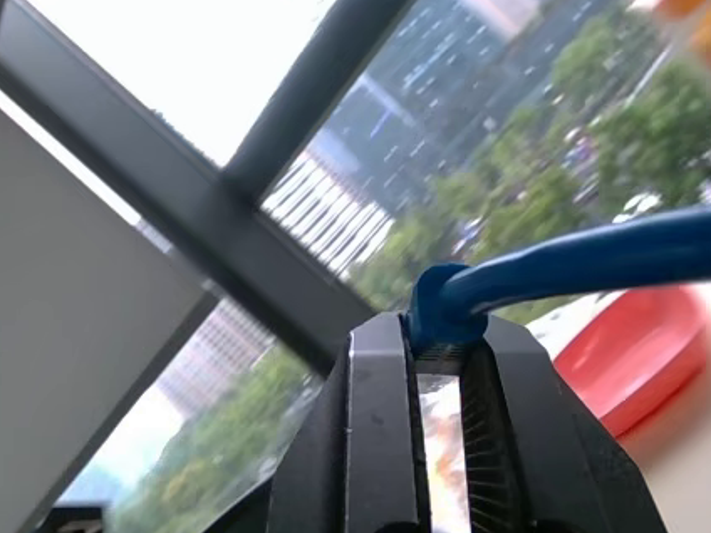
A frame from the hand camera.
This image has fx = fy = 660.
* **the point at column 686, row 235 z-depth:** 5.5 cm
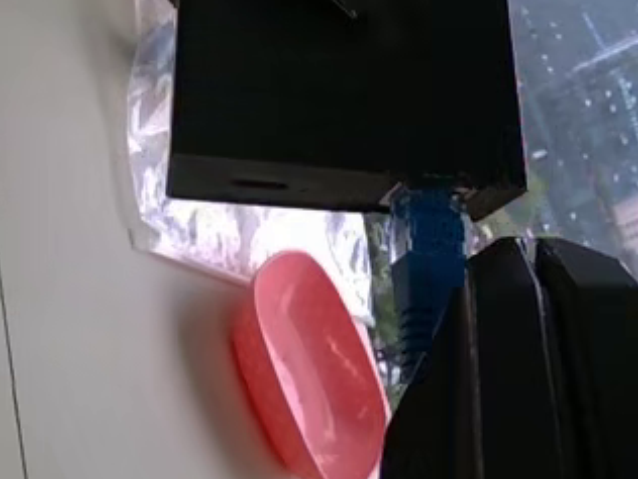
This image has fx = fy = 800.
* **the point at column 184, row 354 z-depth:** 43.6 cm
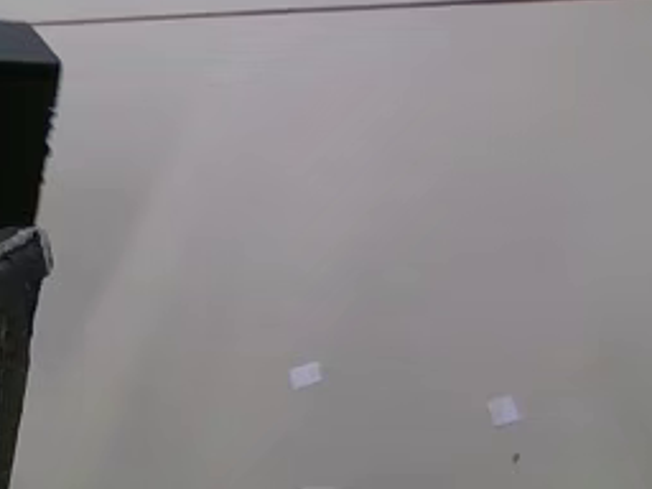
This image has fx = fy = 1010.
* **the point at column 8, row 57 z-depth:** 13.6 cm
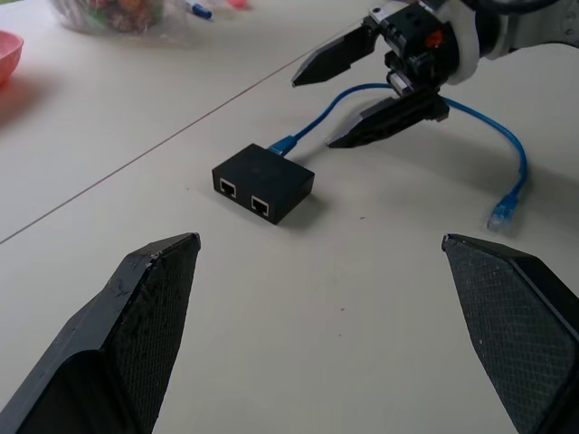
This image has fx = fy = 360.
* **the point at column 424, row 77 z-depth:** 24.9 cm
